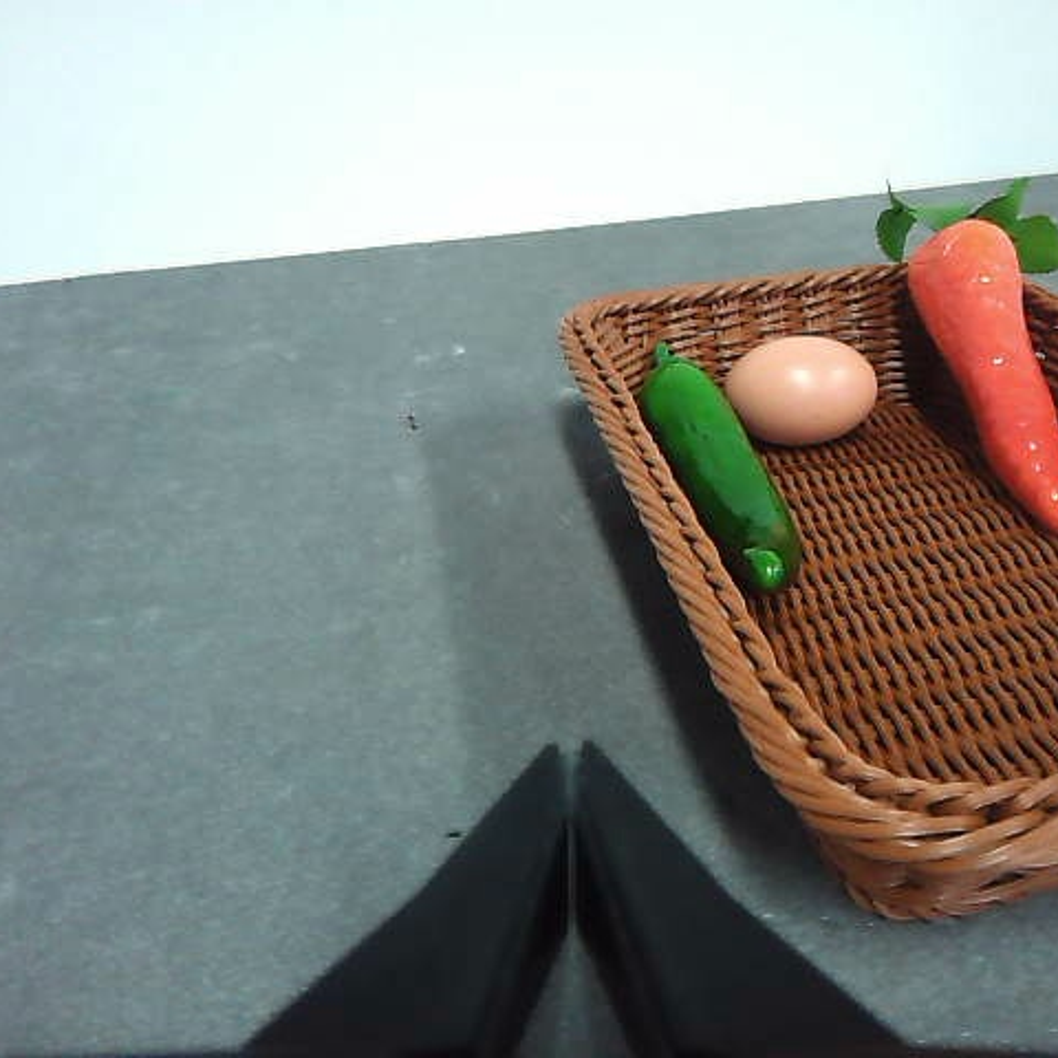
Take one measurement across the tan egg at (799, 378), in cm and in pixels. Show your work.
Physical span ≈ 4.4 cm
Edges: (793, 335), (809, 444)
Span in the image = √((809 − 793)² + (444 − 335)²) = 110 px
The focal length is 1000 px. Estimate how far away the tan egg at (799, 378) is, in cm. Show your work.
Distance = focal length × physical span / span in the image = 1000 × 4.4 / 110 = 40.0 cm
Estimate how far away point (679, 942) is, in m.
0.077
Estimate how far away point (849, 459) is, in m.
0.403
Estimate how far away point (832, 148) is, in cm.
75.0
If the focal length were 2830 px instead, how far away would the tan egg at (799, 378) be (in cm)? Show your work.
Distance = focal length × physical span / span in the image = 2830 × 4.4 / 110 = 113.2 cm
